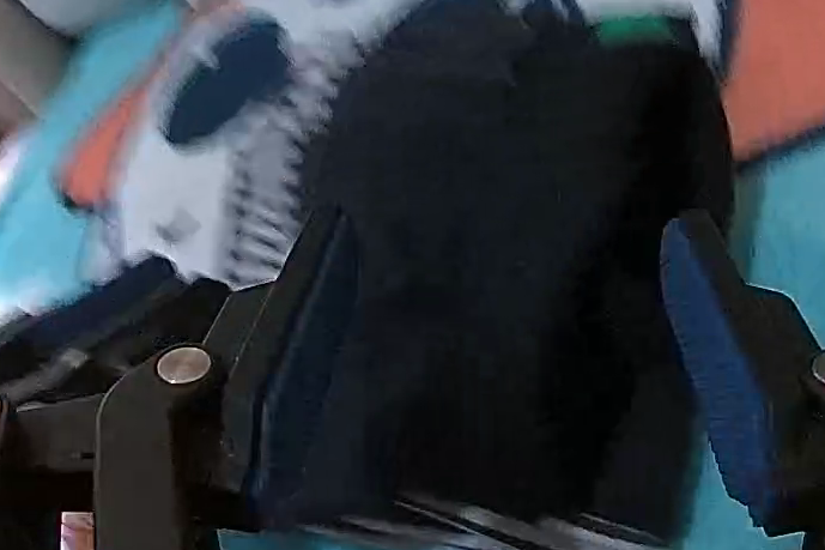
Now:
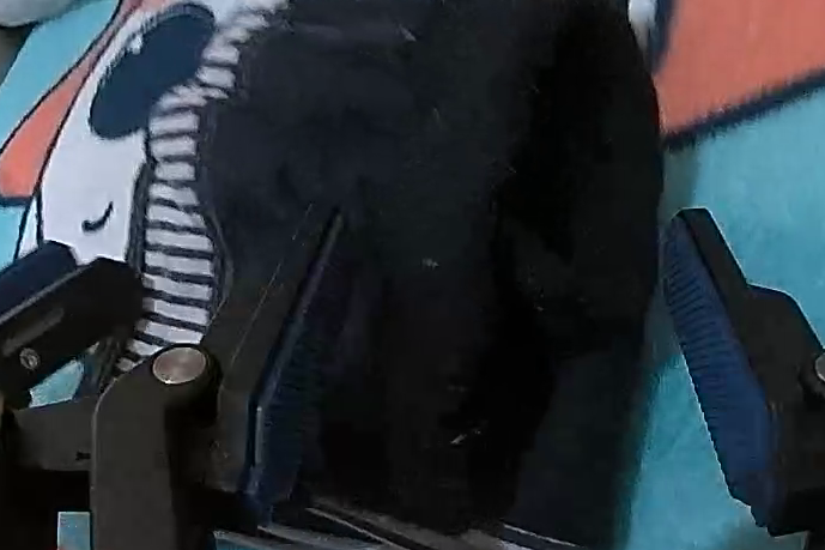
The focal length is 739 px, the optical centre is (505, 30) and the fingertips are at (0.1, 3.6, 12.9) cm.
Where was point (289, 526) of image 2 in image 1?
[374, 518]
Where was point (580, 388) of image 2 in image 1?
[656, 391]
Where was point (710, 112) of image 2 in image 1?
[769, 140]
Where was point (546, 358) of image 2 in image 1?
[628, 365]
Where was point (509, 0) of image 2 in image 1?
[577, 29]
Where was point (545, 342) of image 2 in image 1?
[624, 350]
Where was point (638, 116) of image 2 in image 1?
[713, 155]
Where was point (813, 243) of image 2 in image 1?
out of view
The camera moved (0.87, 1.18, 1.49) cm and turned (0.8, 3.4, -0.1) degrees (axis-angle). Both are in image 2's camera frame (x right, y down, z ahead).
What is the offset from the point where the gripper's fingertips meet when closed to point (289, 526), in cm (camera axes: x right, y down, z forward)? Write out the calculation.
Match in image 1: (374, 518)
Lens distortion: too large to triangulate
Depth by eye ≈ 13.1 cm
Right of the camera ≈ -4.8 cm
Down from the camera ≈ 10.9 cm
Offset = (right, down, depth) - fingertips = (-4.8, 10.9, 13.1) - (0.1, 3.6, 12.9) = (-4.9, 7.3, 0.2) cm
If I closed now, would that point be between the fingertips? no
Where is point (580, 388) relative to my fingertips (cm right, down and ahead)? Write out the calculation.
Match in image 1: (656, 391)
Lens distortion: too large to triangulate
Depth by eye ≈ 12.0 cm
Right of the camera ≈ 1.3 cm
Down from the camera ≈ 6.4 cm
Offset = (right, down, depth) - fingertips = (1.3, 6.4, 12.0) - (0.1, 3.6, 12.9) = (1.2, 2.8, -0.9) cm
If I closed now, would that point be between the fingertips? no
